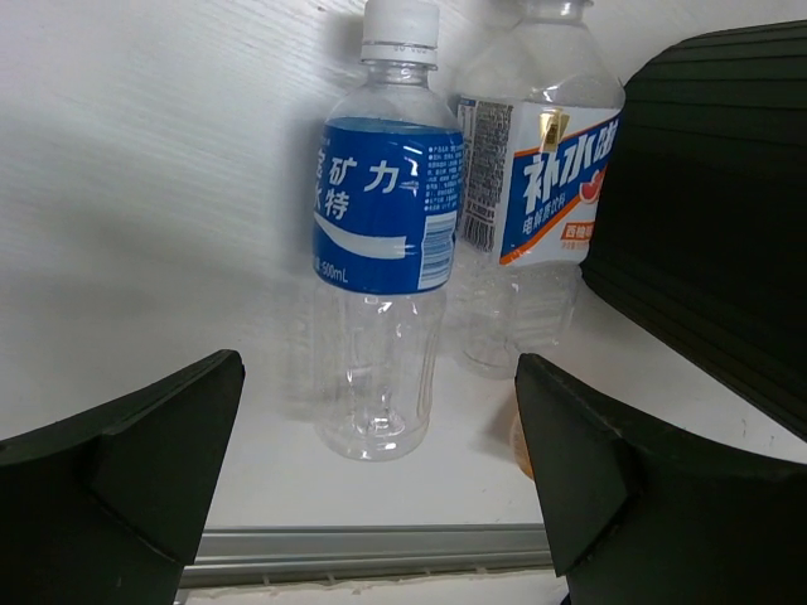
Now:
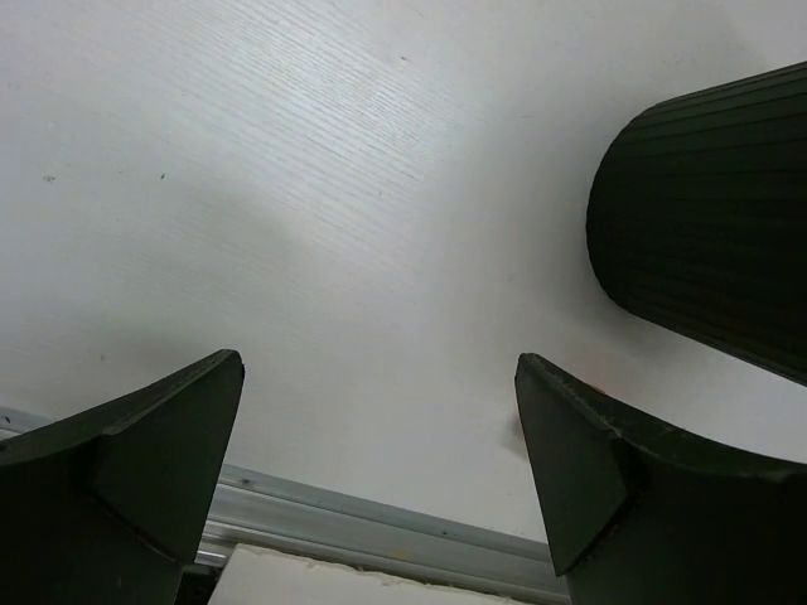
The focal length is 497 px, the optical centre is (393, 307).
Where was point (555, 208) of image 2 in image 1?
hidden
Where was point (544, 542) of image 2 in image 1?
[519, 521]
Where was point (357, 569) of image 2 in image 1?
[324, 582]
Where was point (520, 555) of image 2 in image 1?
[495, 535]
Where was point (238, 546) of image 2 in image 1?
[191, 594]
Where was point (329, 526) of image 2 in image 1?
[291, 552]
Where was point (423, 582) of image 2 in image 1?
[395, 580]
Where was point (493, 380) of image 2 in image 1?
[464, 390]
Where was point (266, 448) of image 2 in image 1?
hidden
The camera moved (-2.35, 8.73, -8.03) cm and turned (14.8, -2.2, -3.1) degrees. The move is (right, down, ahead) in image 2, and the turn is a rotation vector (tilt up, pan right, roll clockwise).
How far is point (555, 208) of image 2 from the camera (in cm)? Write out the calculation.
In image 1: hidden, so can't triangulate
Depth: about 37.7 cm
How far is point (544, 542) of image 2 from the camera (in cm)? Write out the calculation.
In image 1: (519, 521)
Lens distortion: small
Without the rotation = (519, 521) rotated by (-14.8, 2.2, 3.1) degrees = (545, 709)
Shift in y = 709 - 542 = 167 px
Pixels from centre = 709 - 307 = 402 px
Depth = (focal length * move down - pixels from centre * move ahead) / shift = (497 * 8.73 - 402 * (-8.03)) / 167 = (4338.81 - (-3228.06)) / 167 = 7566.87 / 167 = 45.3 cm
